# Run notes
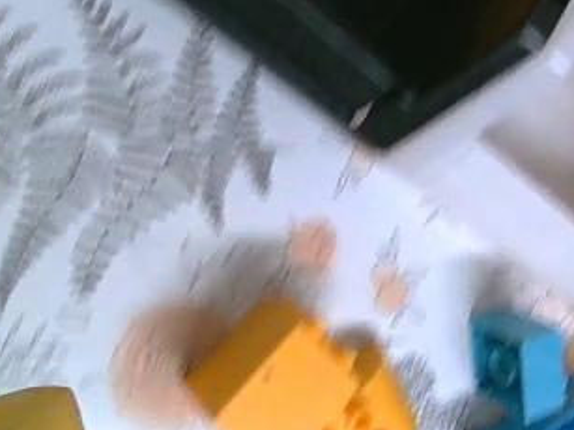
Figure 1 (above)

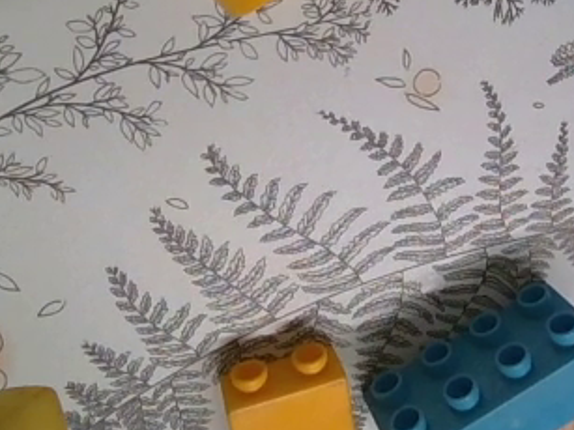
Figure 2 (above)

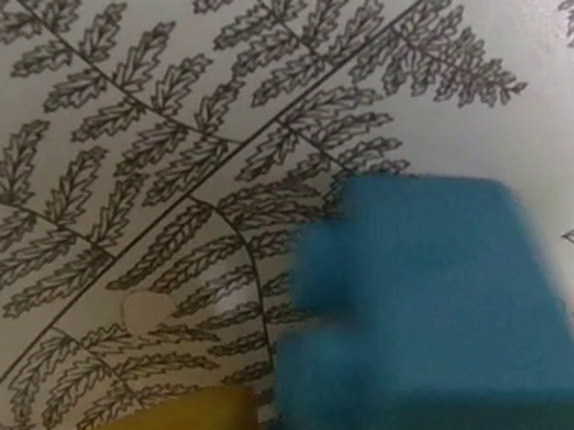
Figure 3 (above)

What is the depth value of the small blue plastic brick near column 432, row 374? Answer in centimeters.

I'd estimate 5.9 cm.

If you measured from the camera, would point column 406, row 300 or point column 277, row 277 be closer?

It's point column 406, row 300.

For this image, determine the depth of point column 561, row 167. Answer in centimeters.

It's roughly 8.2 cm from the lens.

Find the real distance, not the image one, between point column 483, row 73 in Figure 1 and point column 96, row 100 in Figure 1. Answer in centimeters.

Roughly 11.4 cm.

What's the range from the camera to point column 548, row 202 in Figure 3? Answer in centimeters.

Somewhere near 8.4 cm.

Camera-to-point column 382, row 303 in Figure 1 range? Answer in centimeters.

The depth is 27.1 cm.

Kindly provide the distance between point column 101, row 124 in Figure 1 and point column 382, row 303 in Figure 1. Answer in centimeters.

Just about 11.8 cm.

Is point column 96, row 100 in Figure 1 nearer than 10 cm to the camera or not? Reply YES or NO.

NO

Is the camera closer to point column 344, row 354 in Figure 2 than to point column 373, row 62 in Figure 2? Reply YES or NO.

NO

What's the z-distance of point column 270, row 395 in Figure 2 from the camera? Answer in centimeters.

Estimated at 18.9 cm.

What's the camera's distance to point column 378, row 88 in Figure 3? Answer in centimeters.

Looks like 7.5 cm.

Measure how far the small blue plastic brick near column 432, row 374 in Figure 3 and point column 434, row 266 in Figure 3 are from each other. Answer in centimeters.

Roughly 1.3 cm.

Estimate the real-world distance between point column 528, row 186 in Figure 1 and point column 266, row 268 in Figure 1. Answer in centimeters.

Around 9.2 cm.

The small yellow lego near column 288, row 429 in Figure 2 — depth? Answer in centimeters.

I'd estimate 19.3 cm.

